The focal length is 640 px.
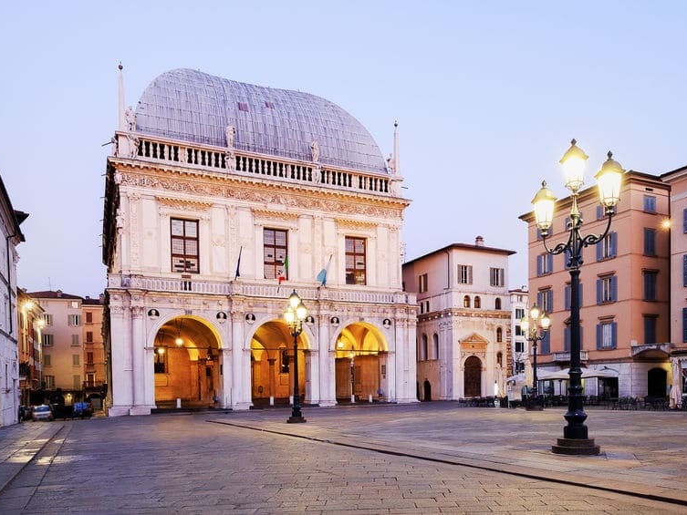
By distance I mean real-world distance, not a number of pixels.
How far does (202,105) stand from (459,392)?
31.9m

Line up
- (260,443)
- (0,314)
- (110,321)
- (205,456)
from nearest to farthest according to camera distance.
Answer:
(205,456), (260,443), (0,314), (110,321)

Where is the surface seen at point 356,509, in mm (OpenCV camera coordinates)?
(173, 3447, 8770)

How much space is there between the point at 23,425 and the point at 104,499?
26934 millimetres

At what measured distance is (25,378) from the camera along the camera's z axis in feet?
205

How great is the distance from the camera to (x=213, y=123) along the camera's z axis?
47.0 meters

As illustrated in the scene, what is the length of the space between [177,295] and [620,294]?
102ft

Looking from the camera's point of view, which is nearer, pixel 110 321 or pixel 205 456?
pixel 205 456

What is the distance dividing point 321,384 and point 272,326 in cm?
813

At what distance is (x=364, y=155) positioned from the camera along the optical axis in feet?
173

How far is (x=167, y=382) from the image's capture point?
172 ft

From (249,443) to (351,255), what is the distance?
1234 inches

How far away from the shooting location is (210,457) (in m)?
15.5

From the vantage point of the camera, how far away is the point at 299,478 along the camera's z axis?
11684 mm

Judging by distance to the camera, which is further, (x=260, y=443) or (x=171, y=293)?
(x=171, y=293)

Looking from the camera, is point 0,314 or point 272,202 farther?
point 272,202

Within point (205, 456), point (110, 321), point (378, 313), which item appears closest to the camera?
point (205, 456)

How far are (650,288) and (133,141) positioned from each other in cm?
3741

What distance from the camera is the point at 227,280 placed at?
145 feet

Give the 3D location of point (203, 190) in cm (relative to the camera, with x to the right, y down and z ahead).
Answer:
(-962, -459, 4410)

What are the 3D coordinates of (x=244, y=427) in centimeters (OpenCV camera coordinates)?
(-404, 698, 2625)

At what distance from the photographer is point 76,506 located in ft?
31.3

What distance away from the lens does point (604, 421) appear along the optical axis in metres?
24.2
